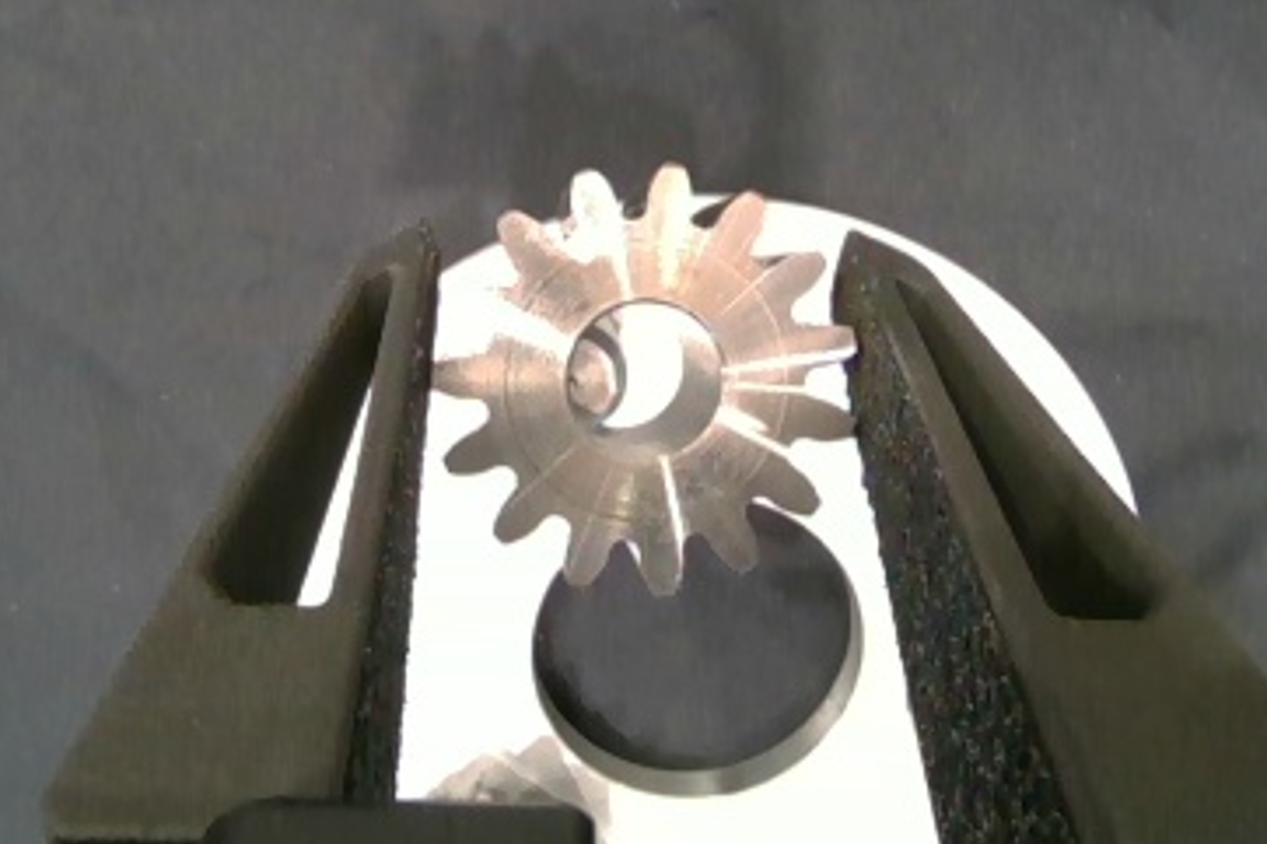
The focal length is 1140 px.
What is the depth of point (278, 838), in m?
0.060
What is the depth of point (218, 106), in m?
0.164
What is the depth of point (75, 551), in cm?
17.6
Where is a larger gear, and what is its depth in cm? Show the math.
Position in the image: (635, 376)
Edges: (566, 573), (729, 204)
Size in the image = sqrt((729 - 566)**2 + (573 - 204)**2) = 403 px
Physical size ~ 4.1 cm
Depth = focal length * physical size / size in the image = 1140 * 4.1 / 403 = 11.6 cm
